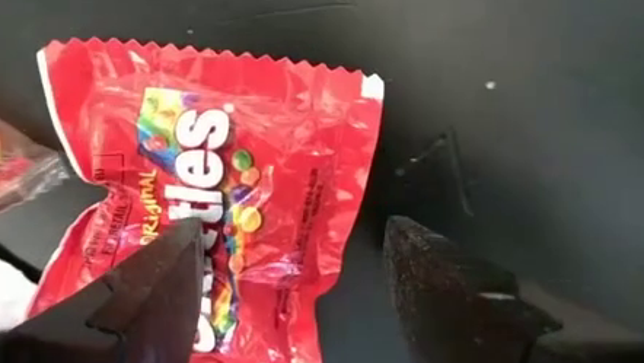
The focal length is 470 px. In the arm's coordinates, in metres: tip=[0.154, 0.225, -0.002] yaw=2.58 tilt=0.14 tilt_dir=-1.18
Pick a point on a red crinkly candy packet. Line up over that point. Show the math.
Red crinkly candy packet: at (222, 137)
Spot straight below the gripper: (301, 236)
Offset right in the picture ≈ -0.016 m
Offset up in the picture ≈ 0.025 m
Picture right, in the arm's axes = (cos(yaw), sin(yaw)) = (cos(2.58), sin(2.58)) = (-0.846, 0.533)
Picture up, in the arm's axes = (-sin(yaw), cos(yaw)) = (-0.533, -0.846)
Move = offset right * picture right + offset up * picture up = -0.016 * (-0.846, 0.533) + 0.025 * (-0.533, -0.846) = (0.000, -0.030) m
Target = tip + move = (0.154, 0.225) + (0.000, -0.030) = (0.154, 0.195) m
Distance to move = sqrt(0.000^2 + (-0.030)^2) = 0.030 m
Lined up before moving (within 0.02 m)? 0.030 >= 0.02, so no
